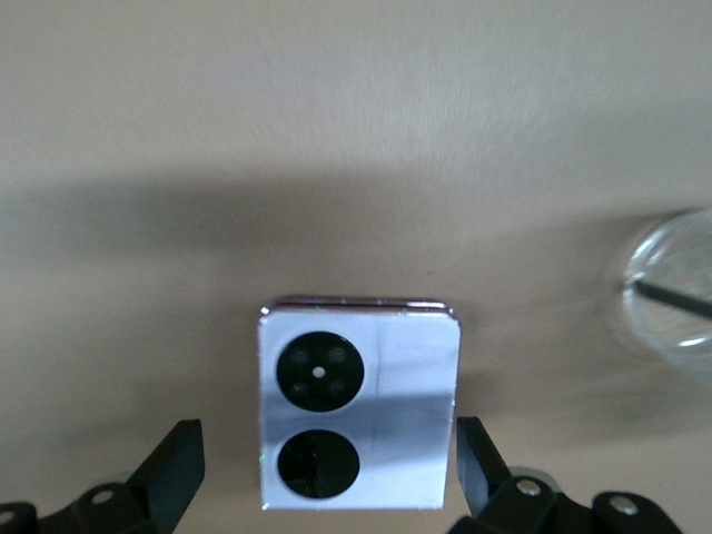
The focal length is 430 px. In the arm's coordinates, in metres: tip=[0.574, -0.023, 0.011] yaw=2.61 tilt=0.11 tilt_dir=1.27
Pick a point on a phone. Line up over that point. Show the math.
Phone: pixel (359, 372)
Spot straight below the gripper: (330, 425)
Offset right in the image ≈ 0.011 m
Offset up in the image ≈ 0.024 m
Image right, in the arm's axes = (cos(yaw), sin(yaw)) = (cos(2.61), sin(2.61)) = (-0.862, 0.507)
Image up, in the arm's axes = (-sin(yaw), cos(yaw)) = (-0.507, -0.862)
Move = offset right * image right + offset up * image up = 0.011 * (-0.862, 0.507) + 0.024 * (-0.507, -0.862) = (-0.022, -0.015) m
Goal = tip + move = (0.574, -0.023) + (-0.022, -0.015) = (0.552, -0.038) m
Distance to move = sqrt((-0.022)^2 + (-0.015)^2) = 0.027 m
Lined up before the move (within 0.02 m)? 0.027 >= 0.02, so no
